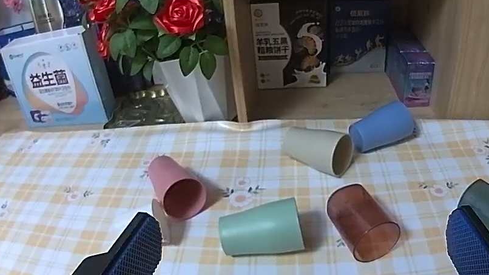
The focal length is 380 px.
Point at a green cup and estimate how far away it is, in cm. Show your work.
Pixel: (267, 229)
Opposite edges: (255, 207), (264, 254)
Size in pixels = sqrt((264 - 255)**2 + (254 - 207)**2) = 48 px
True size ~ 6.2 cm
Distance = focal length * true size / size in pixels = 380 * 6.2 / 48 = 49.1 cm
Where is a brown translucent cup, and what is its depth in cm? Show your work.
Pixel: (358, 218)
Opposite edges: (341, 235), (382, 208)
Size in pixels = sqrt((382 - 341)**2 + (235 - 208)**2) = 49 px
True size ~ 6.3 cm
Distance = focal length * true size / size in pixels = 380 * 6.3 / 49 = 48.9 cm
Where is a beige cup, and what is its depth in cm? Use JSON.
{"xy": [324, 149], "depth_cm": 59.3}
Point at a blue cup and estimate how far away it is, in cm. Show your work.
Pixel: (389, 125)
Opposite edges: (373, 111), (390, 144)
Size in pixels = sqrt((390 - 373)**2 + (144 - 111)**2) = 37 px
True size ~ 6.6 cm
Distance = focal length * true size / size in pixels = 380 * 6.6 / 37 = 67.8 cm
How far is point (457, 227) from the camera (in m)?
0.104
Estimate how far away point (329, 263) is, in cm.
47.2
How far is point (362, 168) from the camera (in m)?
0.638
